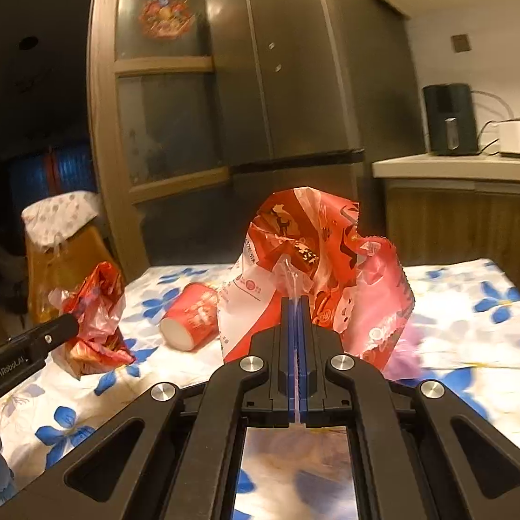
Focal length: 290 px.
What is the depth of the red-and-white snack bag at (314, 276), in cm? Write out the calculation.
True size ≈ 10.0 cm
Endpoints: (236, 272), (407, 281)
Size in pixels = √((407 - 236)² + (281 - 272)²) = 171 px
Distance = focal length · true size / size in pixels = 290 · 10.0 / 171 = 17.0 cm
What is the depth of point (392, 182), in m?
0.910
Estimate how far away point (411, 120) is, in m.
1.137
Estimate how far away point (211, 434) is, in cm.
5.4
